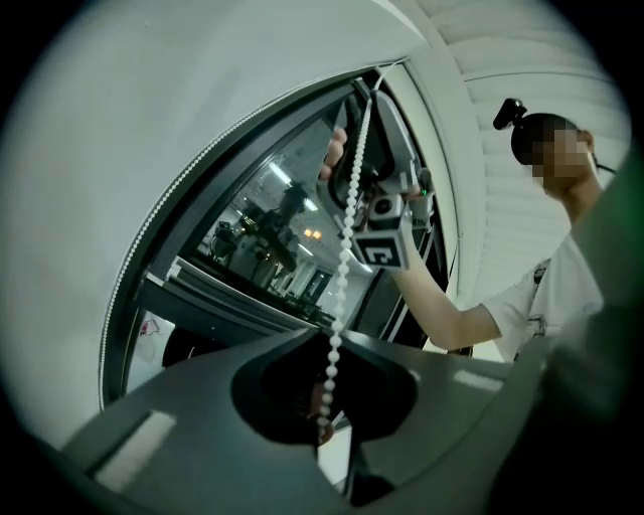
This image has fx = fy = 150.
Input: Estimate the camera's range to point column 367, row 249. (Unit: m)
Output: Around 0.159 m.
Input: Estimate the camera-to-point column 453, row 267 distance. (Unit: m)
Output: Around 1.322 m.
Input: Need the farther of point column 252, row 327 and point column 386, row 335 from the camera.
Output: Point column 386, row 335.
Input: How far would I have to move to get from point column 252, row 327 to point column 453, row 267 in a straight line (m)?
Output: Around 1.878 m.
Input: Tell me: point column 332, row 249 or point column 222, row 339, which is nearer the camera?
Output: Point column 222, row 339.
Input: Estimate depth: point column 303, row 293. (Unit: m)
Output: Around 0.369 m.
